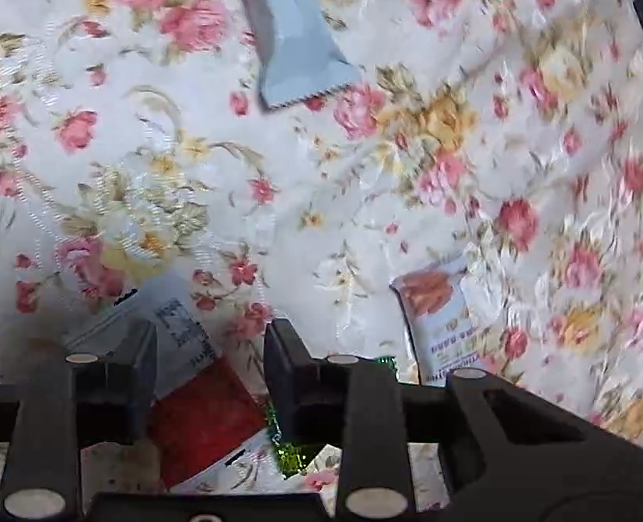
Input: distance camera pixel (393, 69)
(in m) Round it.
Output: Pixel (393, 69) lies at roughly 0.24 metres from the camera.
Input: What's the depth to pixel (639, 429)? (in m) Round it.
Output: Relative to the camera, pixel (639, 429) sits at a depth of 0.31 metres.
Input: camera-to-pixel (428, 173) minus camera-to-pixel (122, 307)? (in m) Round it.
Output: The depth of pixel (428, 173) minus the depth of pixel (122, 307) comes out to 0.05 metres.
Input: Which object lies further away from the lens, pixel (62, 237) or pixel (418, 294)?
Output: Of pixel (62, 237) and pixel (418, 294), the camera is farther from pixel (418, 294).
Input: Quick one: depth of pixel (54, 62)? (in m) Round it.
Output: Looking through the camera, pixel (54, 62) is about 0.19 metres away.
